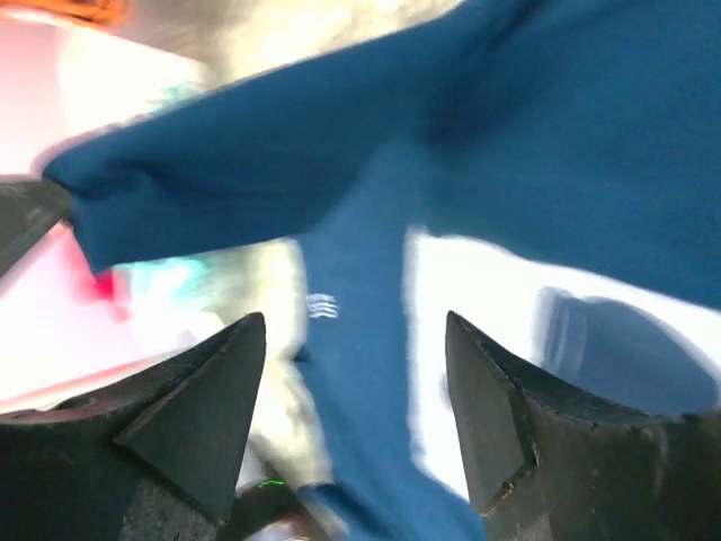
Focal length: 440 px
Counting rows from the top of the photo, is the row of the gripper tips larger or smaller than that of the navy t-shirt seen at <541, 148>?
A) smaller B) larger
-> B) larger
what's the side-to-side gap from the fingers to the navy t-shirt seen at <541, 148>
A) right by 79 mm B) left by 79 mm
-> A) right by 79 mm
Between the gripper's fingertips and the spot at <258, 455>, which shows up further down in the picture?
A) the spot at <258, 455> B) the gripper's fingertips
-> A) the spot at <258, 455>
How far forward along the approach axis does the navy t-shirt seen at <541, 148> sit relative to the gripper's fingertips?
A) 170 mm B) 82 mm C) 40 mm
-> B) 82 mm
